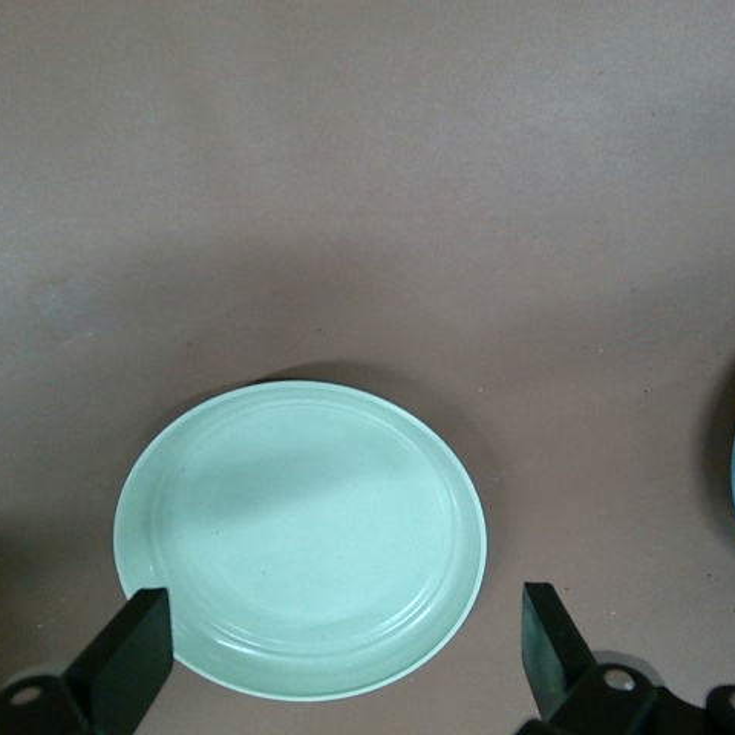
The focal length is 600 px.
Query: What is the depth gap between the gripper fingertips and the mint-green plate located at <302, 536>, along the approach direction only? Report lengths in inches. Roughly is fine. Say it as you would aloud.
Result: seven inches
Query: is it lined up with the mint-green plate located at <302, 536> within 1 inch or not
Answer yes or no.
Result: no
